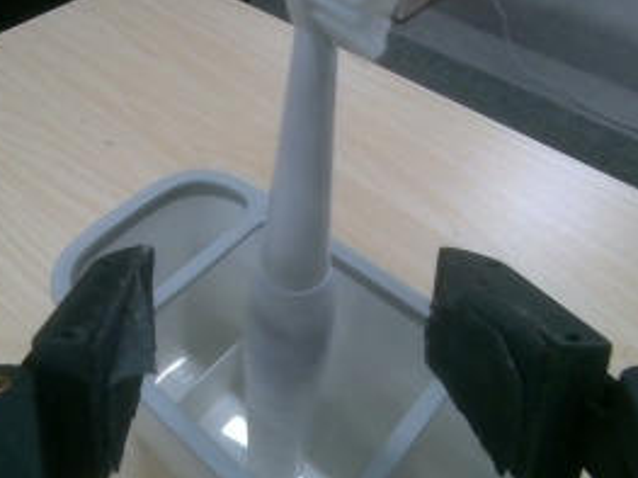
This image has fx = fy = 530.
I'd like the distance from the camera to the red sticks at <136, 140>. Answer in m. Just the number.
no red sticks visible
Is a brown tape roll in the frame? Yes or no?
no
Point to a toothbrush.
<302, 200>
